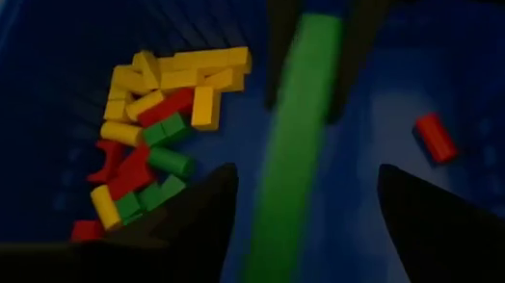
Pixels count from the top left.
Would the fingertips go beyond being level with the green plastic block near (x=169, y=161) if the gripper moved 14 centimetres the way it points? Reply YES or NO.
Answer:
NO
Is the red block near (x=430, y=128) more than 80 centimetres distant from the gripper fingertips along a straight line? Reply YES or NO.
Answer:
NO
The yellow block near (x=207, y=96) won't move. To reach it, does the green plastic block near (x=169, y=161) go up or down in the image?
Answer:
up
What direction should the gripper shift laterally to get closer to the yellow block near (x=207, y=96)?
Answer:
left
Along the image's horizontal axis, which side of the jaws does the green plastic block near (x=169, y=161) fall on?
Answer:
left
